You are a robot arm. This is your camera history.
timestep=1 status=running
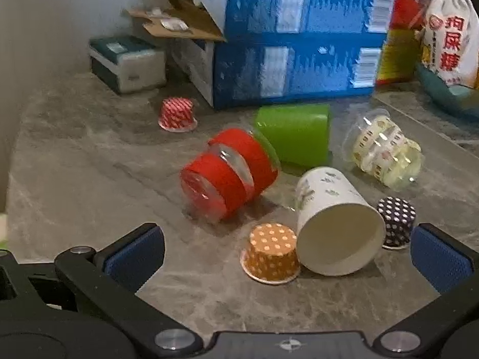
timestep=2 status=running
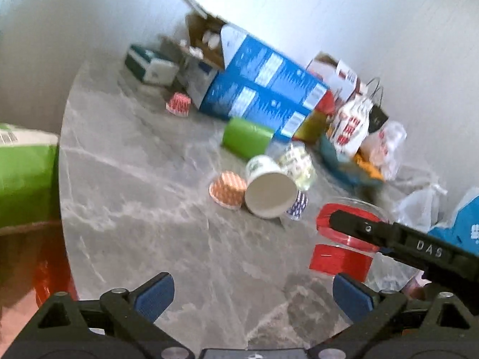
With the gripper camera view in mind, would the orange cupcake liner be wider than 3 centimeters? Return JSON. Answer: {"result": true}
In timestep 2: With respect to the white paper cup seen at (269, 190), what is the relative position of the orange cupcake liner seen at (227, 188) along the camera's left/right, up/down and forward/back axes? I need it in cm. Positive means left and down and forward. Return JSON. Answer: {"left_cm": 5.3, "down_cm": -0.1, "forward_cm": -1.5}
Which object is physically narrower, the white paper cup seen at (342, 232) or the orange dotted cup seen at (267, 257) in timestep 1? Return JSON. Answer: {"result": "orange dotted cup"}
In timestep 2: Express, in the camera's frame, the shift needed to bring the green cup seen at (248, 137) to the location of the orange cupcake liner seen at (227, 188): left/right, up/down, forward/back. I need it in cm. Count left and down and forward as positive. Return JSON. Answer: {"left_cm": 2.3, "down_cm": 10.3, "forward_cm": -12.3}
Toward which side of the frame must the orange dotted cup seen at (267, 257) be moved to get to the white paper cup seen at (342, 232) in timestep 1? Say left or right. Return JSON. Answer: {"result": "right"}
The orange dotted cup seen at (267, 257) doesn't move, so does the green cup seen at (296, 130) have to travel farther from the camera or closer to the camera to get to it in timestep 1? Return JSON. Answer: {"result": "closer"}
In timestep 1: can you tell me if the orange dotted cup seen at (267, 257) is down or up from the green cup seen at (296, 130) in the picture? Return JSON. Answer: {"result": "down"}
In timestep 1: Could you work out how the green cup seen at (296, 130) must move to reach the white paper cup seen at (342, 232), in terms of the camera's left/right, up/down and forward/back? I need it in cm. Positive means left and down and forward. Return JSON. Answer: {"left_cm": -3.1, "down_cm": 8.0, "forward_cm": -12.5}
